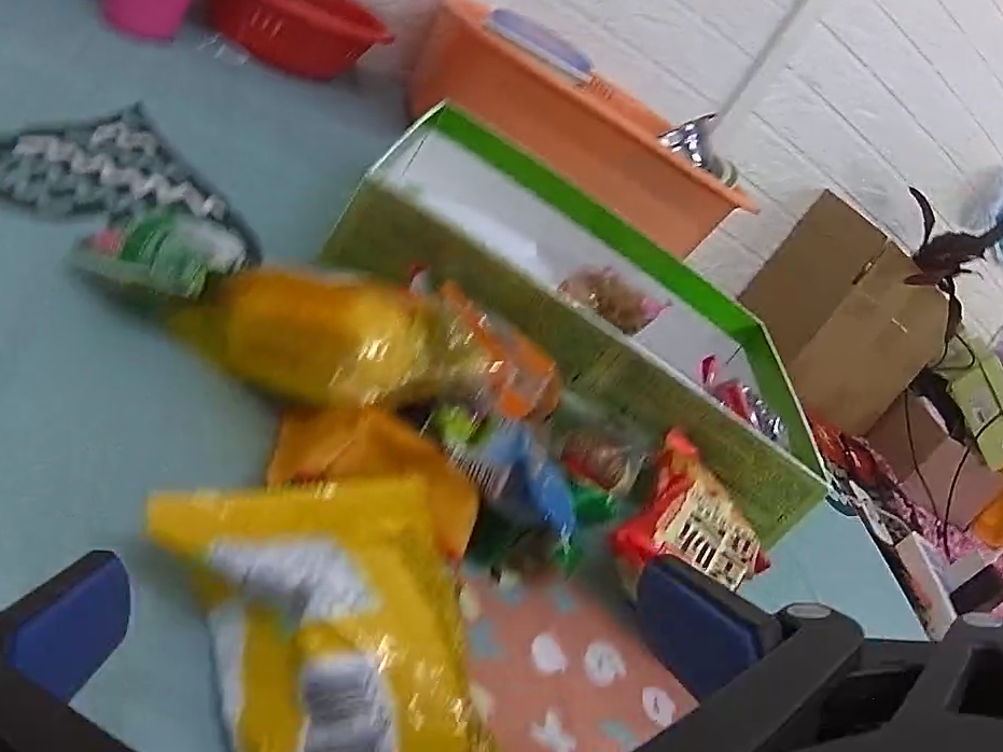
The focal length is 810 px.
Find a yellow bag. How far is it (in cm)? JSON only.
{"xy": [344, 639], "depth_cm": 17.7}
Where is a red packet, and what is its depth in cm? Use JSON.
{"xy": [688, 520], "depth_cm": 31.0}
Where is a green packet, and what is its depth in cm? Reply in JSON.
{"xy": [150, 256], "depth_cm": 27.9}
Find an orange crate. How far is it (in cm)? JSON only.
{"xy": [559, 111], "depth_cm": 56.2}
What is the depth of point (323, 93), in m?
0.629
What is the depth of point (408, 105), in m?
0.718
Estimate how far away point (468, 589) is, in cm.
27.7
